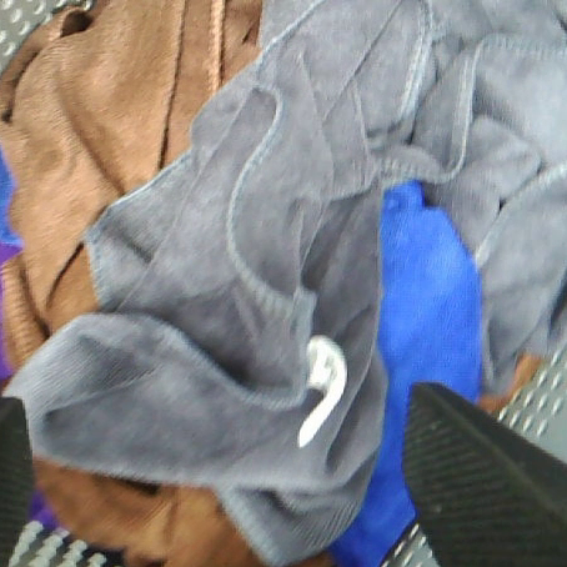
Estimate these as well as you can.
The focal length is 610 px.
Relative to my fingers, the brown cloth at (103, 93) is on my left.
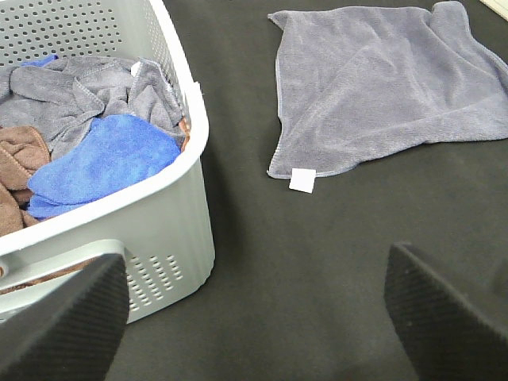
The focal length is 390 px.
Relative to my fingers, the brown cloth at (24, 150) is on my left.
